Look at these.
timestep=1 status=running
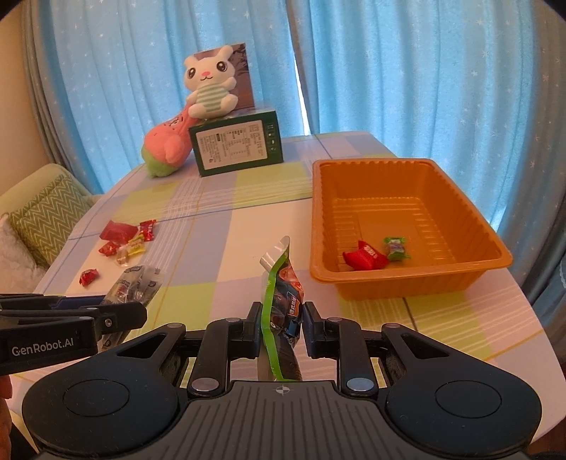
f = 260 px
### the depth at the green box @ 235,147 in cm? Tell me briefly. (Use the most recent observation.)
I'd estimate 57.5 centimetres.

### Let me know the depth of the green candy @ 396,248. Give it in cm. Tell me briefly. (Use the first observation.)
Somewhere near 30.9 centimetres.

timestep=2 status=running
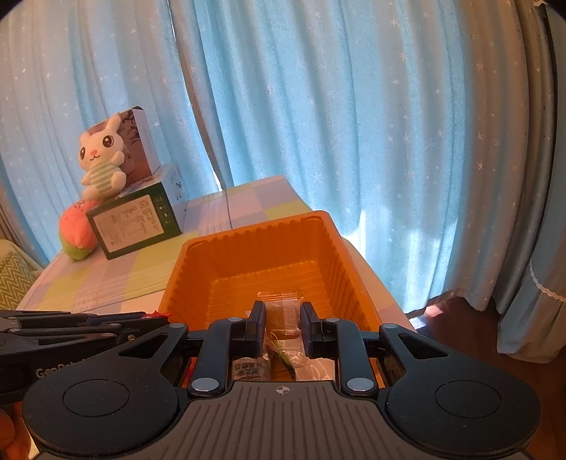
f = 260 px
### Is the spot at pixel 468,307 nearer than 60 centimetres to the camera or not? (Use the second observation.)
No

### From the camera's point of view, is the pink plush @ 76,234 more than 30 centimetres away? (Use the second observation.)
Yes

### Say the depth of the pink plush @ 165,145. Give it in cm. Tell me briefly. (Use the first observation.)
The depth is 60.1 centimetres.

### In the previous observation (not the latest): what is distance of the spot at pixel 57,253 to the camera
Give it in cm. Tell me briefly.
Maybe 89.9 centimetres.

